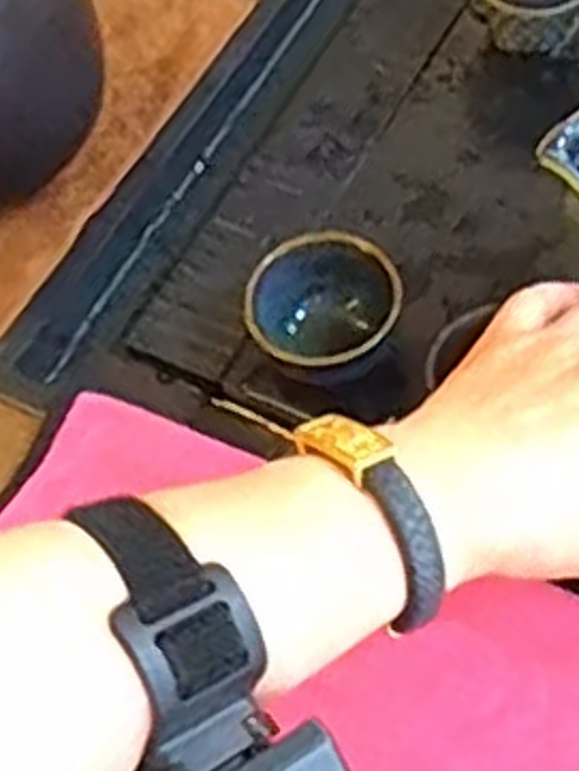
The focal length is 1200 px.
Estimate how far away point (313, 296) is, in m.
0.483
